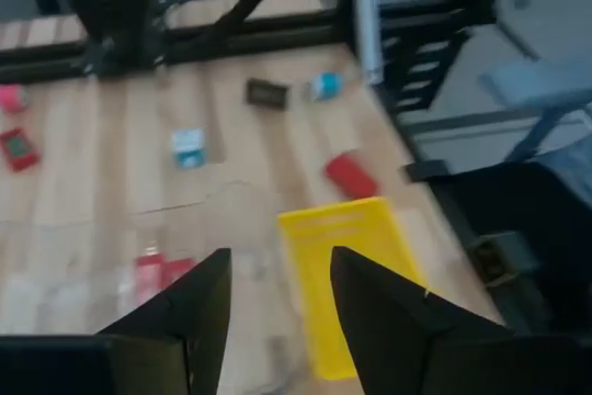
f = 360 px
The real width of the white-and-blue cube seen at (189, 137) is roughly 3.9 cm.
The distance from the white-and-blue cube seen at (189, 137) to the red block seen at (344, 171) is 19.8 cm.
